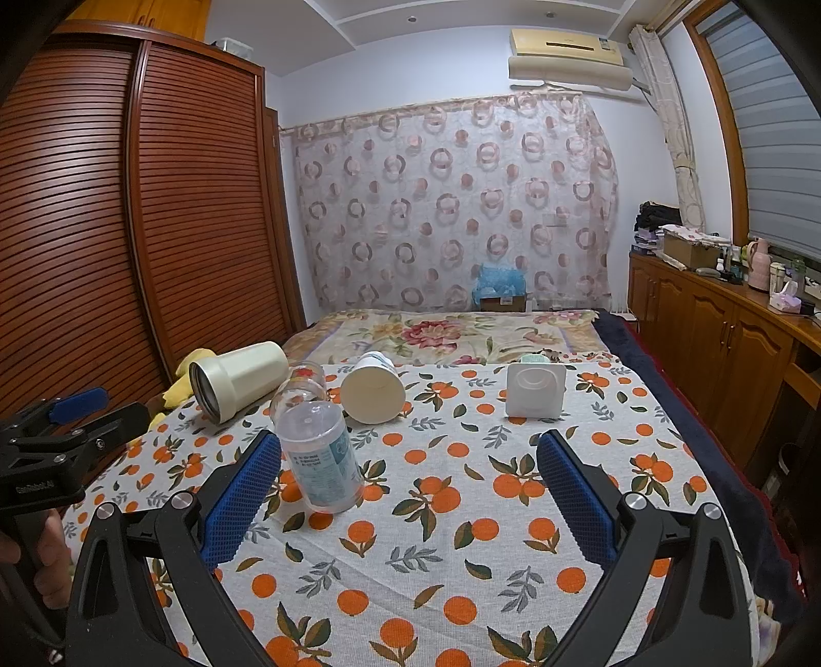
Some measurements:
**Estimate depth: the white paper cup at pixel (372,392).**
It's roughly 13.2 inches from the lens.

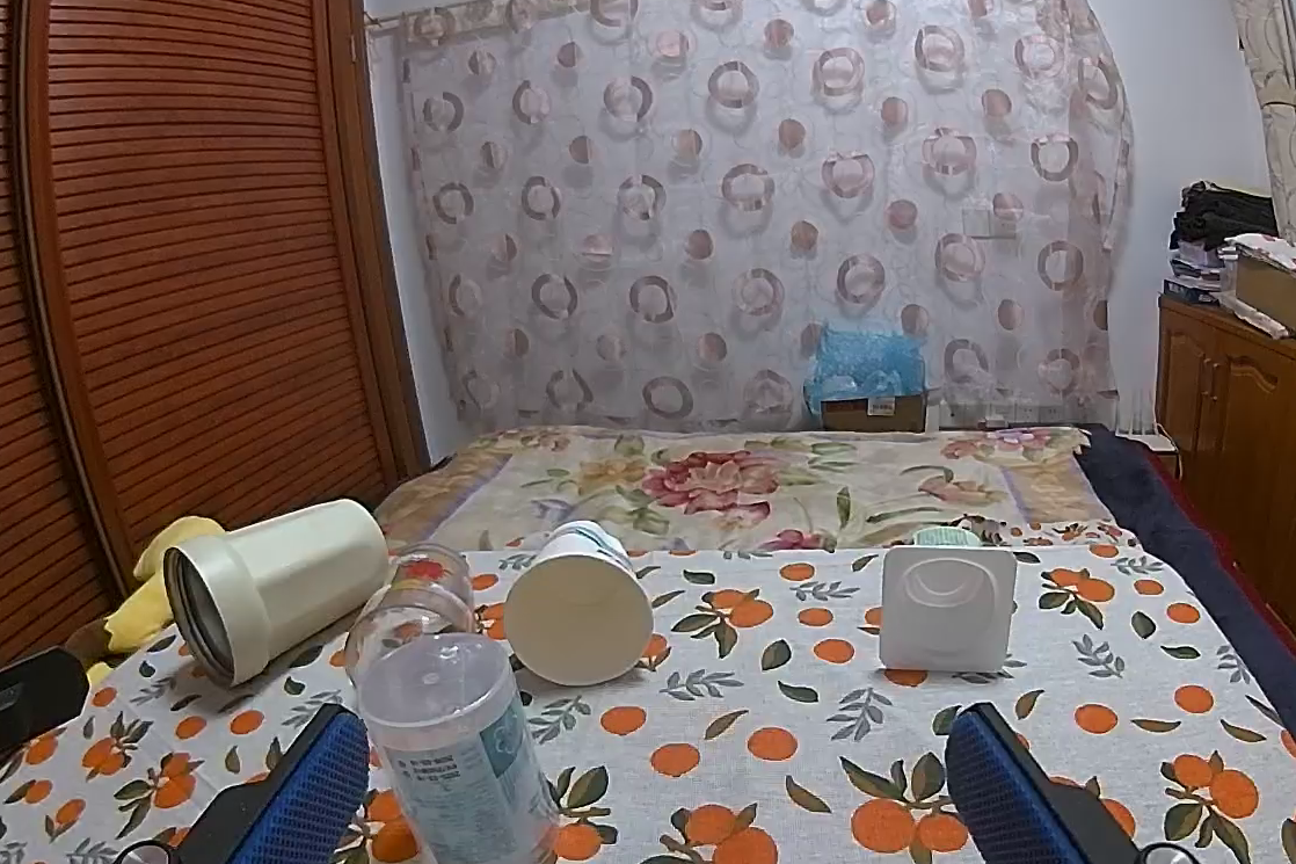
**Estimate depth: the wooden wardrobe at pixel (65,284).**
It's roughly 26.3 inches from the lens.

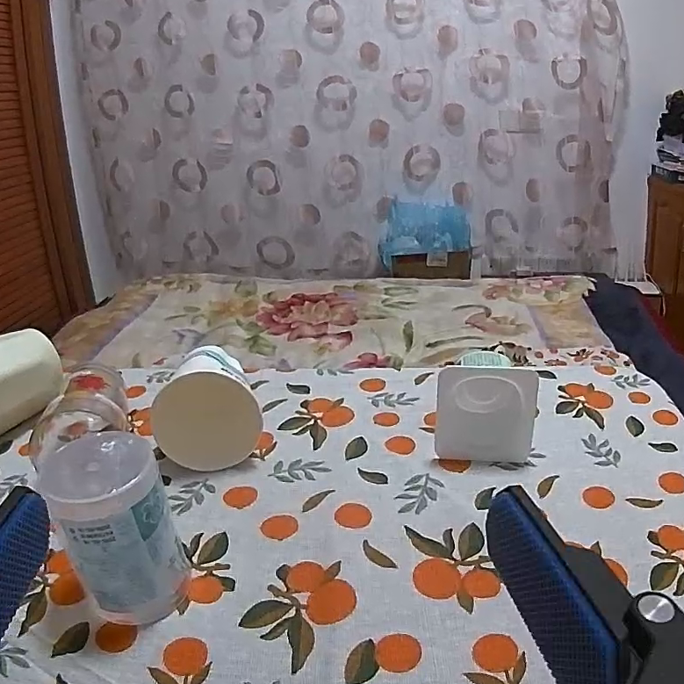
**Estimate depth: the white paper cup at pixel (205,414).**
It's roughly 13.2 inches from the lens.

